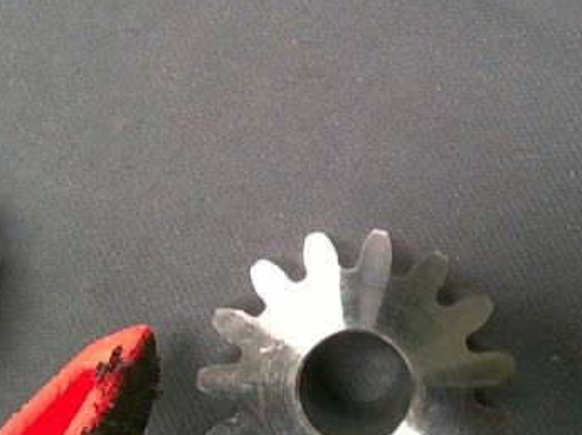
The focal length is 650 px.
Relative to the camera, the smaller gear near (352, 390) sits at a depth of 0.104 m.
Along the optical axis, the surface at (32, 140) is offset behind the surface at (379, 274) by 0.023 m.
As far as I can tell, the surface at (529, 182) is 0.107 m from the camera.
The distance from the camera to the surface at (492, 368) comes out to 0.091 m.
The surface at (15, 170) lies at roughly 0.118 m from the camera.
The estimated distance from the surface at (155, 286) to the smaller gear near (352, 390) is 0.038 m.
